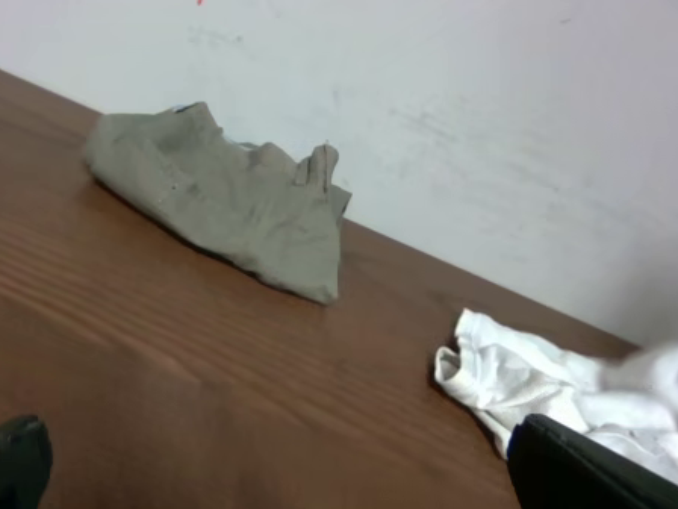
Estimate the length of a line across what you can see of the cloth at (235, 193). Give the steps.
Actual span ≈ 24.9 cm
Edges: (87, 144), (338, 228)
Span in pixels = √((338 - 87)² + (228 - 144)²) = 265 px
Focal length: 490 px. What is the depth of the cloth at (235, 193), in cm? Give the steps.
Distance from the camera = focal length · actual span / span in pixels = 490 · 24.9 / 265 = 46.0 cm
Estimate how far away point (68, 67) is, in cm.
59.3
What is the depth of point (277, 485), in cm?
28.5
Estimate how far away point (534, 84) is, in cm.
52.7
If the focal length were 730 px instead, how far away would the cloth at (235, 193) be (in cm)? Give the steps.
Distance from the camera = focal length · actual span / span in pixels = 730 · 24.9 / 265 = 68.6 cm
